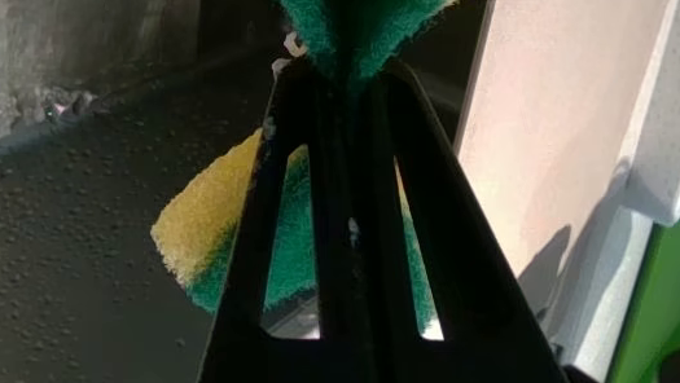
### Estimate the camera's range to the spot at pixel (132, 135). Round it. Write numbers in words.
Forty-eight centimetres

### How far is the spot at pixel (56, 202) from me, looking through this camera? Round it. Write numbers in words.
Forty-three centimetres

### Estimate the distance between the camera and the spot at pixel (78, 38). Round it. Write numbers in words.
Forty-seven centimetres

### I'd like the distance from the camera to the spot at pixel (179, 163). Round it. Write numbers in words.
Forty-seven centimetres

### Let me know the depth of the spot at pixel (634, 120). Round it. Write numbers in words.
Sixty-three centimetres

